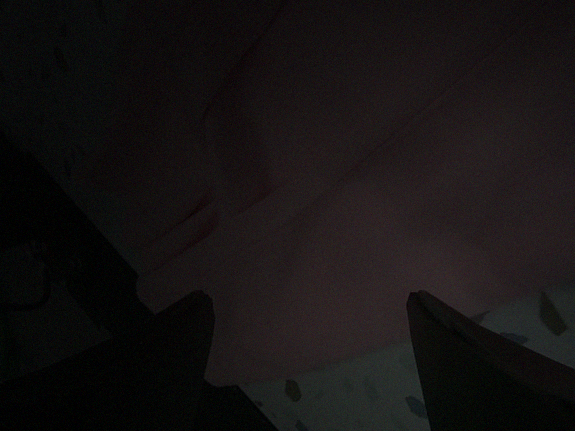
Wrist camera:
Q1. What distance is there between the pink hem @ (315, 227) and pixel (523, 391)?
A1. 7 inches.

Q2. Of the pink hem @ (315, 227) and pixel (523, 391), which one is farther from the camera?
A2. The pink hem @ (315, 227).

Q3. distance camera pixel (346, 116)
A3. 8 inches.

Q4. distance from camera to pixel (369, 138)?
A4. 8 inches.

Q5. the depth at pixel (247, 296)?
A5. 11 inches.

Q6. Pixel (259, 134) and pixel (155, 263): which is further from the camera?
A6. Pixel (155, 263).

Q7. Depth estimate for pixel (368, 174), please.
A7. 8 inches.

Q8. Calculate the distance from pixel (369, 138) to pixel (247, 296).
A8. 5 inches.

